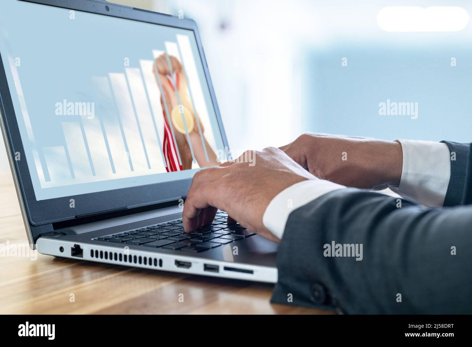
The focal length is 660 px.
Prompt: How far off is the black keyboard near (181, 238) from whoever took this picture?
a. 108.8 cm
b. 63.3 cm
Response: b

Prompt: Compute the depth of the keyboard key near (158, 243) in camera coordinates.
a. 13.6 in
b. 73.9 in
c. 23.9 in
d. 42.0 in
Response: c

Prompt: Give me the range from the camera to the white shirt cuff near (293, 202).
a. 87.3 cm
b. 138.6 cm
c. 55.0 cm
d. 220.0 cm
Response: c

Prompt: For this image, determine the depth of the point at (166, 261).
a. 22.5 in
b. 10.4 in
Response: a

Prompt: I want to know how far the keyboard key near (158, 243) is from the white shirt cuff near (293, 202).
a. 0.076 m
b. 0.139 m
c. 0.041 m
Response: b

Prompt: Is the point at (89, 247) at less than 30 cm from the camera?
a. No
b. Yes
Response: a

